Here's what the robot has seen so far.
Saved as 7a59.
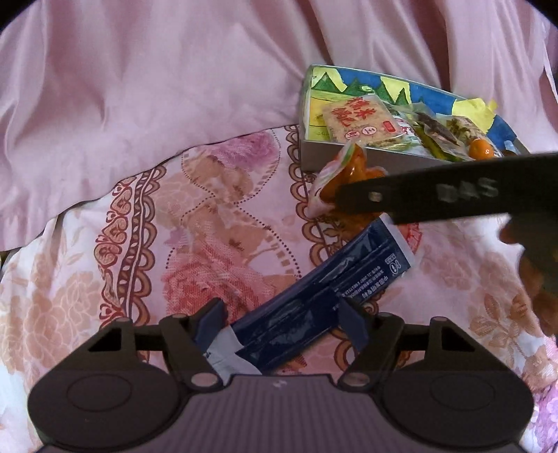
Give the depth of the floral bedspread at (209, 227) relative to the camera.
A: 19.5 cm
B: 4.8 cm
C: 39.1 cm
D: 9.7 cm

A

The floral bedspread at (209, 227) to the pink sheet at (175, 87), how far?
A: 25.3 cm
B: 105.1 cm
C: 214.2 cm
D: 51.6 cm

A

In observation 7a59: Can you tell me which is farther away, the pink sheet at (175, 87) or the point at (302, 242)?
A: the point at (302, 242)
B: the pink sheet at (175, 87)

B

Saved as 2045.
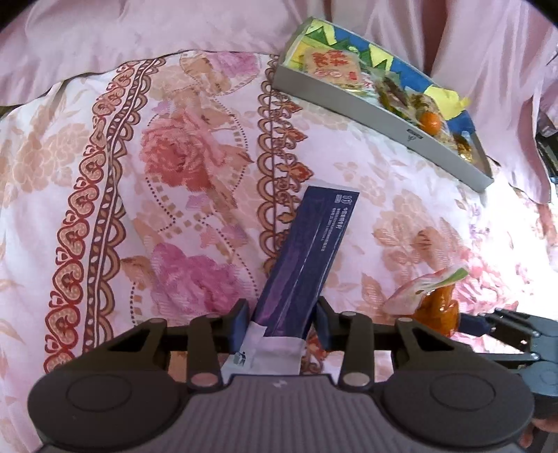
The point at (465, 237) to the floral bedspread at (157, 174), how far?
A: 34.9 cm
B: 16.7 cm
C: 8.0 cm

A

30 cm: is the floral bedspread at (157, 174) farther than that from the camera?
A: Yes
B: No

B

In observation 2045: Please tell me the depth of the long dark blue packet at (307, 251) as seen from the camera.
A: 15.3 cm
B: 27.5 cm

A

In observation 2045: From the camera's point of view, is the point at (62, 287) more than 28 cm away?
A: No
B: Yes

A

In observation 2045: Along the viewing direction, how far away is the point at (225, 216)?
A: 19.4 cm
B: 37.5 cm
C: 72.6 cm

A

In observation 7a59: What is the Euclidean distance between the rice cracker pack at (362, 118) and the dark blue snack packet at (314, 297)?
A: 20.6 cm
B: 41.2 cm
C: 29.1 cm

A

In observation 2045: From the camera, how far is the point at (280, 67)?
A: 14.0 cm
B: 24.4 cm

B

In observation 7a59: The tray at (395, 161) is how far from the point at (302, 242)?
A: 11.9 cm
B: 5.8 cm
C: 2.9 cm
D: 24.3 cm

A

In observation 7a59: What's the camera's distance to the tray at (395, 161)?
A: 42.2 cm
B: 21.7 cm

B

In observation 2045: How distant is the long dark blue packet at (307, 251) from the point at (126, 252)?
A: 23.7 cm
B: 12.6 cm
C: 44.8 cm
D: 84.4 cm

B

